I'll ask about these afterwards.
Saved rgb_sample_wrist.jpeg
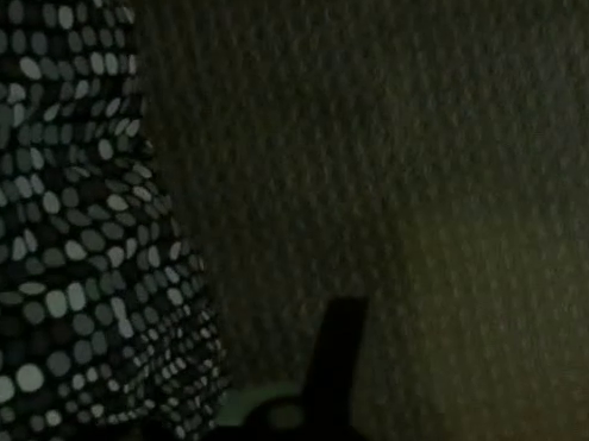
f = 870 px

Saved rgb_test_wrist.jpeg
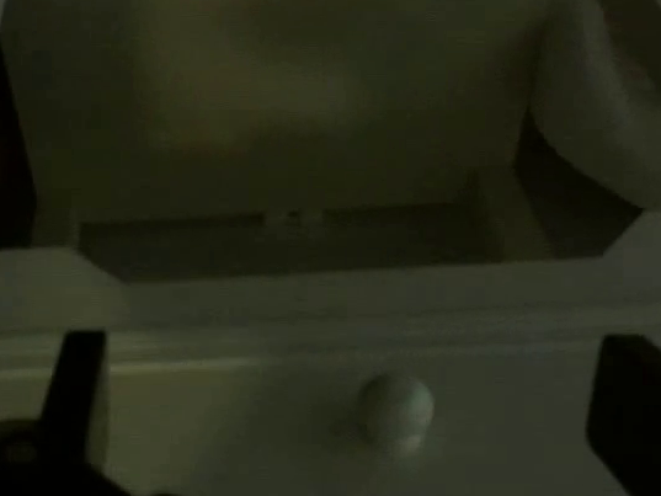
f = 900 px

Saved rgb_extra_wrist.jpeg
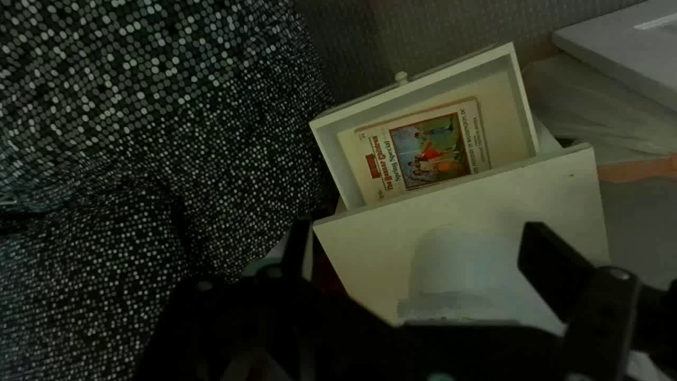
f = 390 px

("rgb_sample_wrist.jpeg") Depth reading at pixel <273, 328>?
roughly 86.3 centimetres
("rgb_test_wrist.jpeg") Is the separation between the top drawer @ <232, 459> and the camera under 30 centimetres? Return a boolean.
true
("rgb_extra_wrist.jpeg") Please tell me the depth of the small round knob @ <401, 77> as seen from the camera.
roughly 55.8 centimetres
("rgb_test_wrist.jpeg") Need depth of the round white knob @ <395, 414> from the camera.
roughly 23.2 centimetres
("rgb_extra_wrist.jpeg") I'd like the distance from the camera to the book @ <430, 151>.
roughly 62.5 centimetres
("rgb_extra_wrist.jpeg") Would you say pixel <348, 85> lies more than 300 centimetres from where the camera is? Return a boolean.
false
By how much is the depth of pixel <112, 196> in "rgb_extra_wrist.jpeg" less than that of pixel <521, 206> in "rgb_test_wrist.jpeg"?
12.2 centimetres
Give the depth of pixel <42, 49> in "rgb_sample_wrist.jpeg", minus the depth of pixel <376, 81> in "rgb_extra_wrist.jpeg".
-78.9 centimetres
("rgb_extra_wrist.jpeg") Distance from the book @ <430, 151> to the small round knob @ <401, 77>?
roughly 13.3 centimetres
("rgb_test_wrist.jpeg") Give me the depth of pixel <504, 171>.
roughly 66.5 centimetres
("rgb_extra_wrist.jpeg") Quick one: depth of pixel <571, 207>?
roughly 52.9 centimetres
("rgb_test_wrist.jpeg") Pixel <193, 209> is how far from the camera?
roughly 65.2 centimetres
